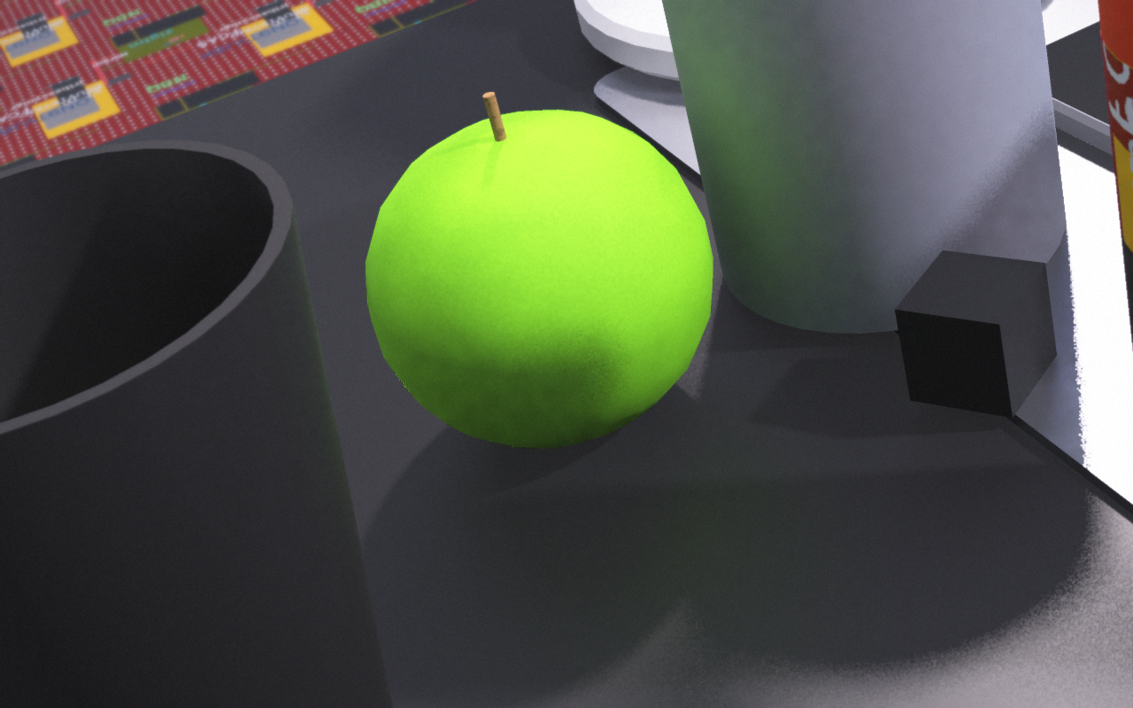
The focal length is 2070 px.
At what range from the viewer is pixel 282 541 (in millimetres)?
327

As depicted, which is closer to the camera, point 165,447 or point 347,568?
point 165,447

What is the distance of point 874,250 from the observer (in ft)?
1.454

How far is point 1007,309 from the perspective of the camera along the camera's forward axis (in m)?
0.410

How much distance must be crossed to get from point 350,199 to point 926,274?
20.2 centimetres

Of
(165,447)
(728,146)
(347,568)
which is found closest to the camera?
(165,447)

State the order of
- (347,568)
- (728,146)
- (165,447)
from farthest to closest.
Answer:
(728,146) → (347,568) → (165,447)

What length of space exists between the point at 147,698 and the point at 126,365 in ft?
0.253

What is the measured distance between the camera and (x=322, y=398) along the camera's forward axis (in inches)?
13.25

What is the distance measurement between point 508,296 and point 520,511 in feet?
0.169

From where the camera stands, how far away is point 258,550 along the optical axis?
0.322 m

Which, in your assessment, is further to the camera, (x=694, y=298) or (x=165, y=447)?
(x=694, y=298)

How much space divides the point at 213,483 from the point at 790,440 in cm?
15.9

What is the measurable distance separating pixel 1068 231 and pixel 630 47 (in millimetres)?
161

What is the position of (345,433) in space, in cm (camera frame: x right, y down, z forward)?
(-5.1, 1.8, 47.6)

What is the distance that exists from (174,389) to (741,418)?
17.4 cm

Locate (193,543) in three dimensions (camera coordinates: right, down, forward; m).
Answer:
(-0.056, 0.029, 0.313)

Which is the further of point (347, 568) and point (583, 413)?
point (583, 413)

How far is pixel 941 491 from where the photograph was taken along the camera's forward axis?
1.340ft

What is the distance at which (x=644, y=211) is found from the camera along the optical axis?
41.8cm

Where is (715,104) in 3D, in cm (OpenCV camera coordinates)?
(3.2, -5.3, 44.3)

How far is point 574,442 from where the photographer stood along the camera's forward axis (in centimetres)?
43.6

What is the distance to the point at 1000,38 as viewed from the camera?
0.428 metres
